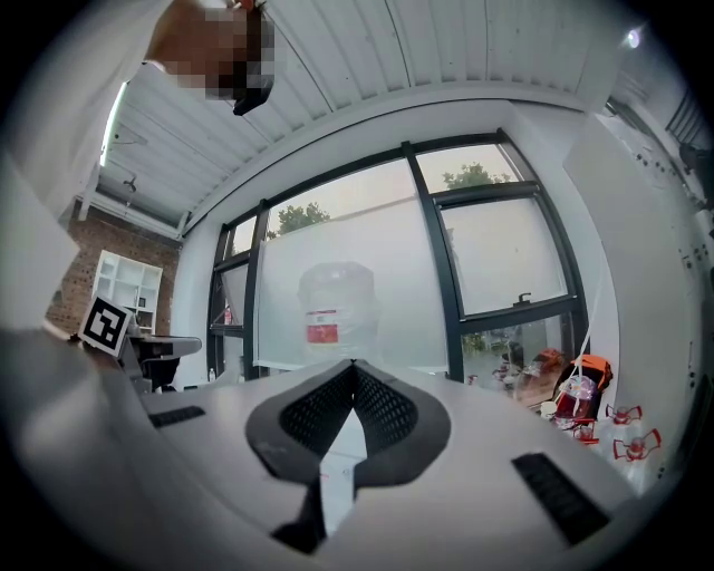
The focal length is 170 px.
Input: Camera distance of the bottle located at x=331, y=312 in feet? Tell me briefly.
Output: Roughly 1.6 feet.
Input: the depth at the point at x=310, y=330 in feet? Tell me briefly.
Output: It's roughly 1.7 feet from the lens.
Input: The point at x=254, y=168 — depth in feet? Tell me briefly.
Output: It's about 4.6 feet away.
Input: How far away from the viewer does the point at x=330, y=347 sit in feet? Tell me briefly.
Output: Its depth is about 1.6 feet.
